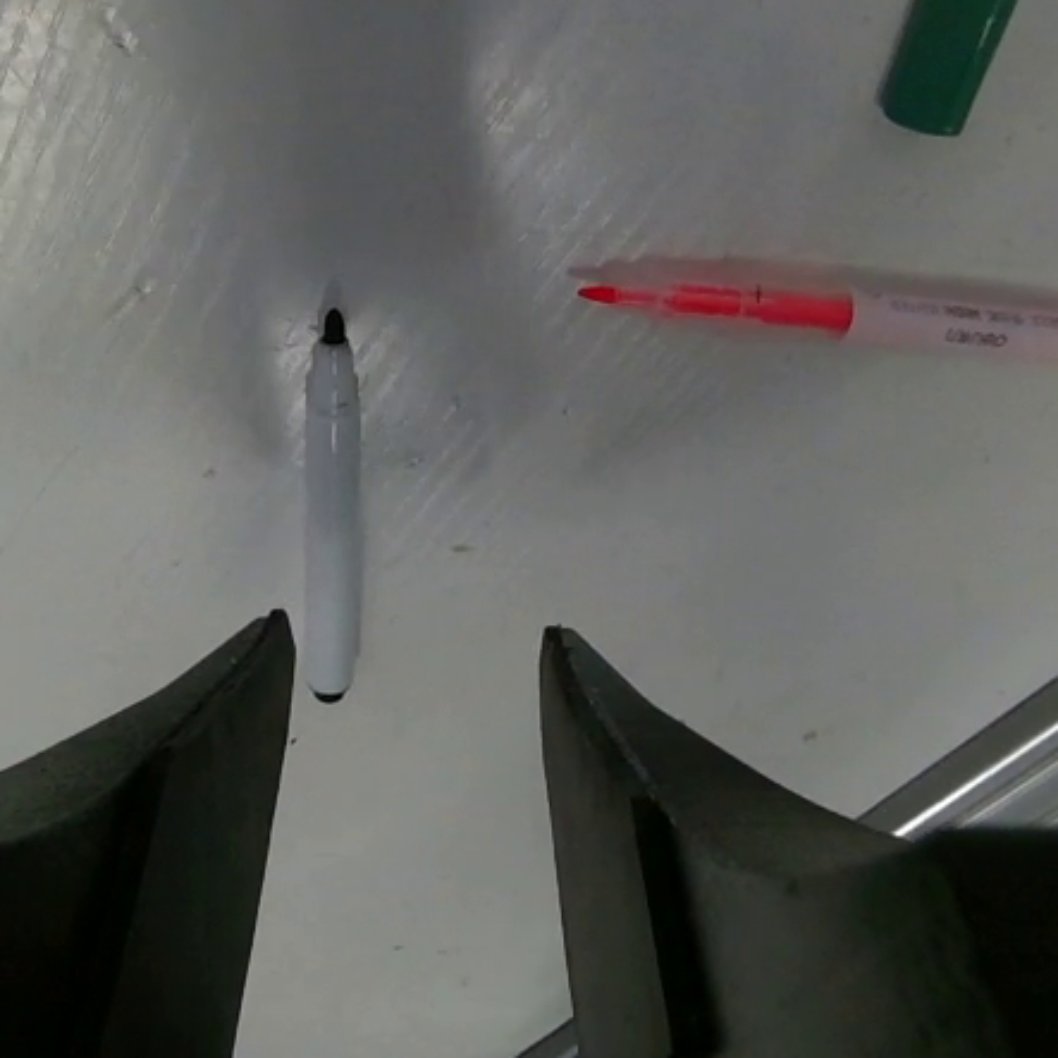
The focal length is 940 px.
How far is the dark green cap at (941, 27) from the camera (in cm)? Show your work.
Actual size ≈ 1.3 cm
Opposite edges: (909, 14), (995, 51)
Size in the image = sqrt((995 - 909)^2 + (51 - 14)^2) = 94 px
Distance = focal length * actual size / size in the image = 940 * 1.3 / 94 = 13.0 cm
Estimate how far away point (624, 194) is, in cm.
14.4
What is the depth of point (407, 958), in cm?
29.3
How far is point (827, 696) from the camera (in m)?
0.234
